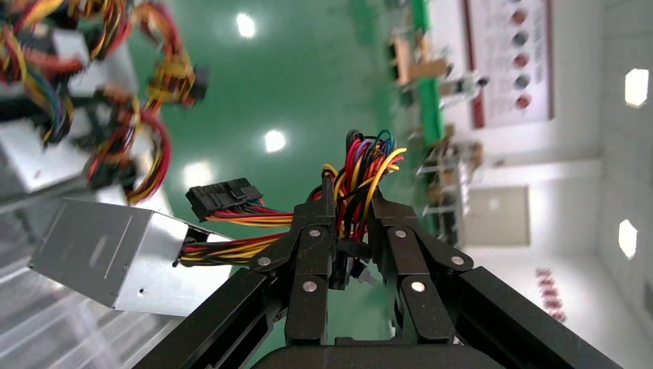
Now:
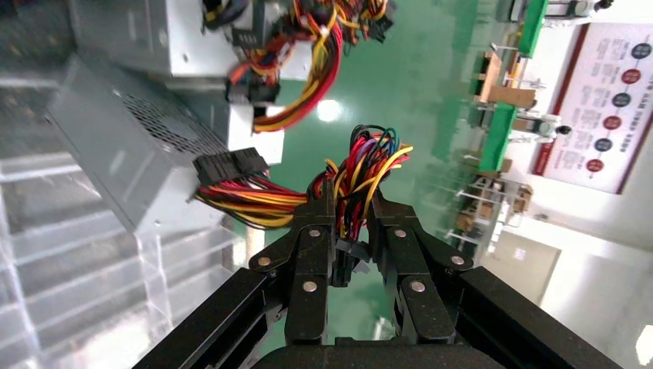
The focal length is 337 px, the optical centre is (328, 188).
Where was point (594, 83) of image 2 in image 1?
[492, 33]
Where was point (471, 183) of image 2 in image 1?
[426, 158]
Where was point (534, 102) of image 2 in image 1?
[450, 67]
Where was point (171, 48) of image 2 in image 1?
[21, 172]
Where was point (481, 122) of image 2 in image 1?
[411, 101]
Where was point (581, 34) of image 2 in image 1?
out of view
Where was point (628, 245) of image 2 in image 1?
[580, 159]
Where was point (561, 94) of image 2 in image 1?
[470, 52]
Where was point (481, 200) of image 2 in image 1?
[441, 170]
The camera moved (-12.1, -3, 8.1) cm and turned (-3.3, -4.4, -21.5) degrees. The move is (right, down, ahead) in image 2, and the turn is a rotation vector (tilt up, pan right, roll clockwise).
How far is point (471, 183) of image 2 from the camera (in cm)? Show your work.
In image 1: (426, 158)
Lens distortion: small
With the camera's turn undone = (426, 158) rotated by (3.3, 4.4, 21.5) degrees = (463, 182)
Shift in x = 463 - 471 = -8 px, too small to triangulate
Depth by eye ≈ 580.6 cm
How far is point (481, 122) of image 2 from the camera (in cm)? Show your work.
In image 1: (411, 101)
Lens distortion: small
With the camera's turn undone = (411, 101) rotated by (3.3, 4.4, 21.5) degrees = (471, 121)
Shift in x = 471 - 481 = -10 px
Pixels from centre = 471 - 328 = 143 px
Depth = (focal length · move right - pixels from centre · move ahead) / shift = (337 · (-12.1) - 143 · 8.1) / (-10) = (-4077.7 - 1158.3) / (-10) = -5236 / (-10) = 523.6 cm
